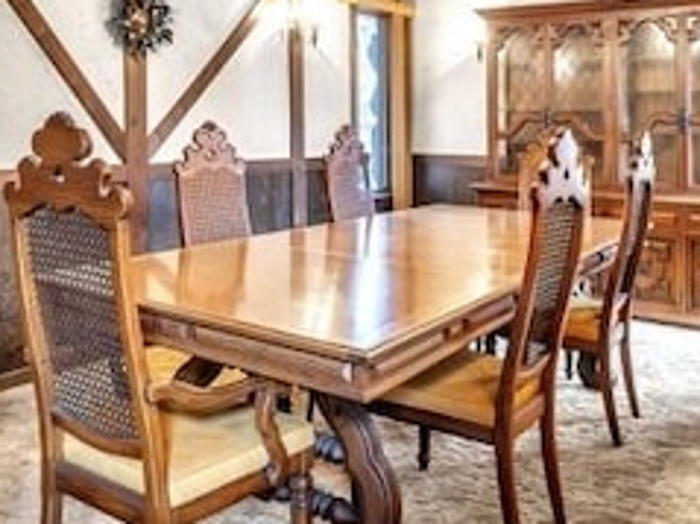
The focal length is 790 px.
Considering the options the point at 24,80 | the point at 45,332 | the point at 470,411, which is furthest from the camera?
the point at 24,80

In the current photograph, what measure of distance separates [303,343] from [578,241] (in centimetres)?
98

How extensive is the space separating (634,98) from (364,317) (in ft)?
12.9

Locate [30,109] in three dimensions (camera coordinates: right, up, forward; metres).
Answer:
(-1.55, 0.74, 3.63)

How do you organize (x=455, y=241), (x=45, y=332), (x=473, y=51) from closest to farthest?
1. (x=45, y=332)
2. (x=455, y=241)
3. (x=473, y=51)

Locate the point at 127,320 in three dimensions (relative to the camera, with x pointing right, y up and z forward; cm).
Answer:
(-45, -11, 158)

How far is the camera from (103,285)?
1.61 meters

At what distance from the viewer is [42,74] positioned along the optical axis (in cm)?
365

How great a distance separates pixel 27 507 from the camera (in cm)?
259

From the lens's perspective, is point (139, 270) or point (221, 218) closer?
point (139, 270)

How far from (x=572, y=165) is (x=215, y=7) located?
2981mm

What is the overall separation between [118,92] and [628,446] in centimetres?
288

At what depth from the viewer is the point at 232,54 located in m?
4.72

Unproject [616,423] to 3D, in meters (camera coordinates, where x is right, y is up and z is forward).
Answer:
(0.95, -0.55, 3.11)

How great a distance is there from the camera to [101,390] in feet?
5.64

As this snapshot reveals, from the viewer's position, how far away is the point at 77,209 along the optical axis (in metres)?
1.58

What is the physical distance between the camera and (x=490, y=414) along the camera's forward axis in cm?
219

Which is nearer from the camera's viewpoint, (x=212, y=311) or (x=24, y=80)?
(x=212, y=311)

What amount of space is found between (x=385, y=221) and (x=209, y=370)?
1.36 m

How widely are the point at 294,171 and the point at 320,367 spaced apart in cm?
381

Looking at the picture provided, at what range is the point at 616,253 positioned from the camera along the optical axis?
9.70 feet

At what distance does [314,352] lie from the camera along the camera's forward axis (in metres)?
1.70

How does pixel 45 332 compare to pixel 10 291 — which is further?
pixel 10 291
